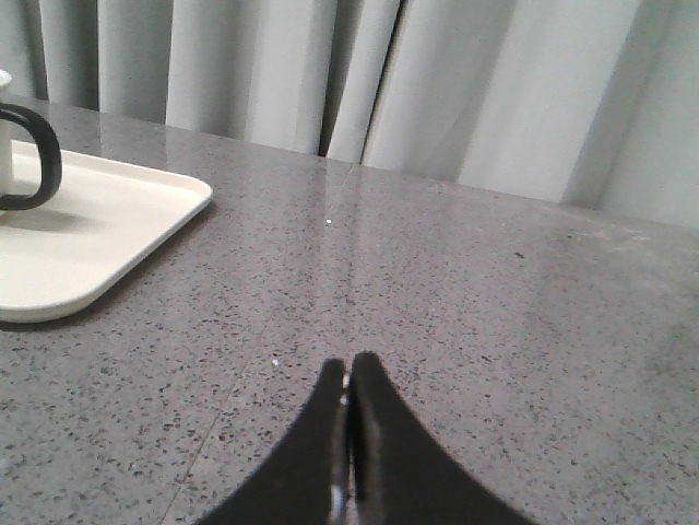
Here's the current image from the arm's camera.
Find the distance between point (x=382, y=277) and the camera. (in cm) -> Depth: 37.4 cm.
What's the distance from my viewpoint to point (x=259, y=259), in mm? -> It's about 366 mm away.
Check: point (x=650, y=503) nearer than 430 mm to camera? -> yes
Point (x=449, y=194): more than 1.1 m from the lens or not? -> no
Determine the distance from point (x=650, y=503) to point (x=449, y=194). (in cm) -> Around 39.4 cm.
